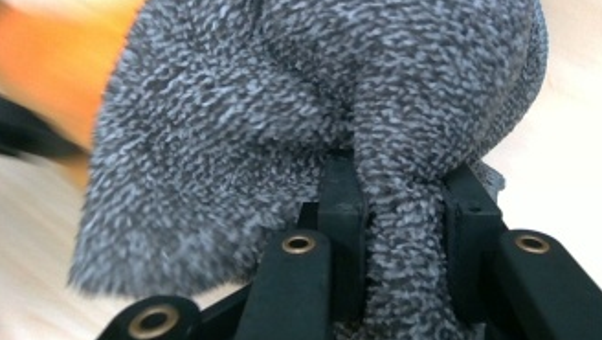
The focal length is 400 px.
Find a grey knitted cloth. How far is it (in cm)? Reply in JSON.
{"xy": [318, 41], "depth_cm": 8.1}
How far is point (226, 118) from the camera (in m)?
0.085
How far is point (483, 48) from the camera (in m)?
0.080
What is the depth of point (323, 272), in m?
0.062
